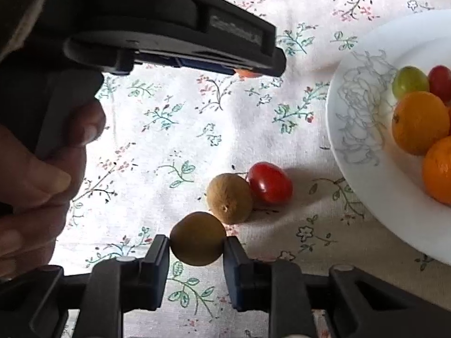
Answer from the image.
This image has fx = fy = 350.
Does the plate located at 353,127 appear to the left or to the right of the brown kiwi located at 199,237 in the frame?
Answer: right
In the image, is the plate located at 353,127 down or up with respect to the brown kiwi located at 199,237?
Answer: up
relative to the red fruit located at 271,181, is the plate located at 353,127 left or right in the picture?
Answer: right
